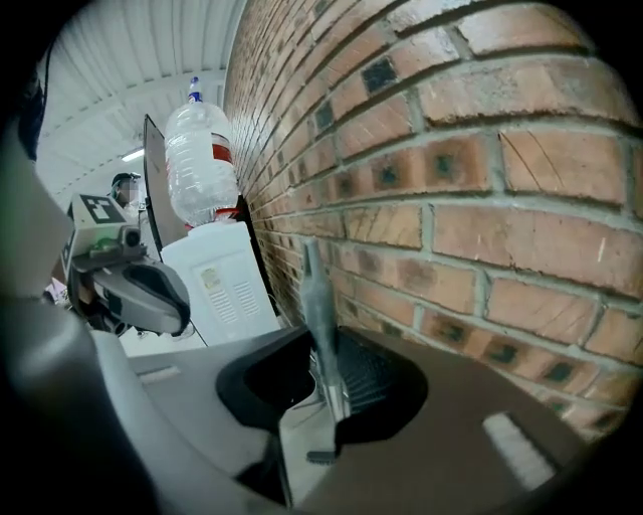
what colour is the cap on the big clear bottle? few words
Blue

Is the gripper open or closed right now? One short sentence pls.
It looks closed around a grey tool-like object.

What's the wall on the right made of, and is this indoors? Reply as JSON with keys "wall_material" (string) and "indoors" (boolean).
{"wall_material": "brick", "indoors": true}

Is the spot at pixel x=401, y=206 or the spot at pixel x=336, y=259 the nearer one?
the spot at pixel x=401, y=206

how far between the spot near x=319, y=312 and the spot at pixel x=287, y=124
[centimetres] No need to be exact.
38 centimetres

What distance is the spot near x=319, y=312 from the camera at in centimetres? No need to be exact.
10 centimetres

